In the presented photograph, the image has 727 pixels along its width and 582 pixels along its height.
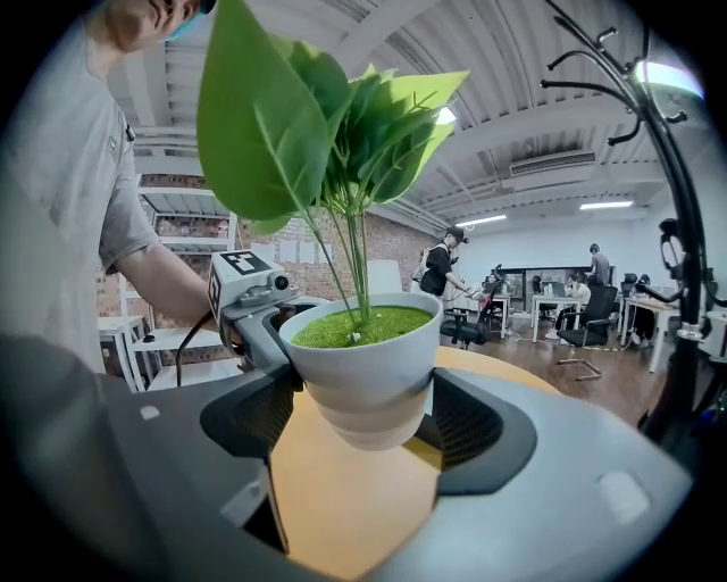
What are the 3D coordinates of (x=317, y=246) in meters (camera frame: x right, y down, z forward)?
(-0.627, -0.602, 2.539)

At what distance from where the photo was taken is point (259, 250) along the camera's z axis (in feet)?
6.614

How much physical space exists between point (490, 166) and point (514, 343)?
10.050 ft

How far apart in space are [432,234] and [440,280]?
11.490 feet

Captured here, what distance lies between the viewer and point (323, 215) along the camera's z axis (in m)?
2.582

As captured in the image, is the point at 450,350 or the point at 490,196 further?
the point at 490,196

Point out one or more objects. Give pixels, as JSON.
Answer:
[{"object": "pot", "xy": [366, 362]}]

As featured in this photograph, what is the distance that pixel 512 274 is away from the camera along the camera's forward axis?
3.892 metres

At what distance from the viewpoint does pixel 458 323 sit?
5.383ft

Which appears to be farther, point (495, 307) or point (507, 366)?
point (495, 307)

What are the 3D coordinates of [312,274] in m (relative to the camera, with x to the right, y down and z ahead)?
(-0.679, -0.167, 2.498)

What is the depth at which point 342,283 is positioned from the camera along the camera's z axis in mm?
2794

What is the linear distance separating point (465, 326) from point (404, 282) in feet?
7.231

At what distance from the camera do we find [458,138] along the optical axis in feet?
5.452

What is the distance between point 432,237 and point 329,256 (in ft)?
11.546

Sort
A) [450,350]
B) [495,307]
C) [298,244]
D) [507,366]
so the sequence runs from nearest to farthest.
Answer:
[507,366]
[450,350]
[298,244]
[495,307]

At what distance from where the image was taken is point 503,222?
3.760m

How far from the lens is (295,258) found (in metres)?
2.330
